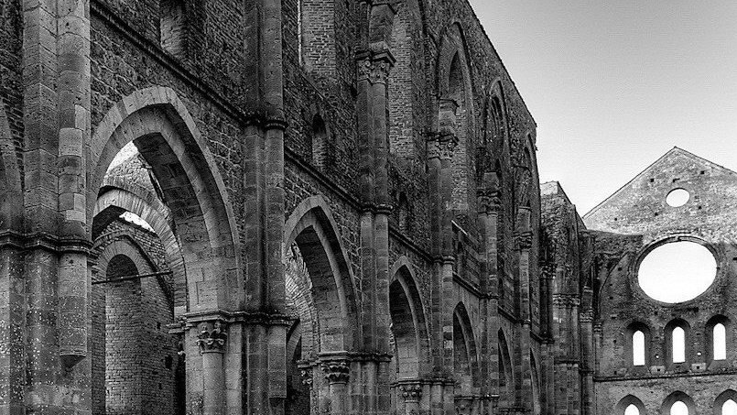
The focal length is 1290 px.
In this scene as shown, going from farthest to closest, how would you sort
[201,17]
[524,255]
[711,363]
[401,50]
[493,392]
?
[711,363]
[524,255]
[493,392]
[401,50]
[201,17]

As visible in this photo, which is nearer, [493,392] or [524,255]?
[493,392]

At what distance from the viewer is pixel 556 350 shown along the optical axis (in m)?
46.6

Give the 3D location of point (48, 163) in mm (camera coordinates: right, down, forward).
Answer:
(-3080, -418, 12156)

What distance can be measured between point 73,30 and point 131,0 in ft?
7.32

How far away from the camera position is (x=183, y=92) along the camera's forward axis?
15968 millimetres

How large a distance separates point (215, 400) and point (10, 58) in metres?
6.34

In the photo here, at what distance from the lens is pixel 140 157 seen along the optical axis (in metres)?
18.2

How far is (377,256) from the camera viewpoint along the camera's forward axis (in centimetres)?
2341

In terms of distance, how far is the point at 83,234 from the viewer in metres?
12.4

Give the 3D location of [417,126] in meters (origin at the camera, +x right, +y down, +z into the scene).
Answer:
(1.03, -1.77, 28.48)

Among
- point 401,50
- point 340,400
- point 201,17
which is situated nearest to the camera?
point 201,17

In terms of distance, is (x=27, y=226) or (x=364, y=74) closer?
(x=27, y=226)

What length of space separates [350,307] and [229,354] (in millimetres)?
5720

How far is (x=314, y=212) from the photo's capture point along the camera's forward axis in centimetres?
2087

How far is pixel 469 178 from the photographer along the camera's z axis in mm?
33520

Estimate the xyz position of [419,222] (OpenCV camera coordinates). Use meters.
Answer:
(1.06, 0.30, 28.09)

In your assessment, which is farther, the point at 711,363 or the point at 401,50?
the point at 711,363

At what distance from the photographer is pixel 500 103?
38743 millimetres

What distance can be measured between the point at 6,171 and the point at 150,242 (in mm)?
11063

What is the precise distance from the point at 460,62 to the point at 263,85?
15.4 metres

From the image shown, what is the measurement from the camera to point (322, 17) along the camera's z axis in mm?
22554

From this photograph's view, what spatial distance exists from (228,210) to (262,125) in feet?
5.59
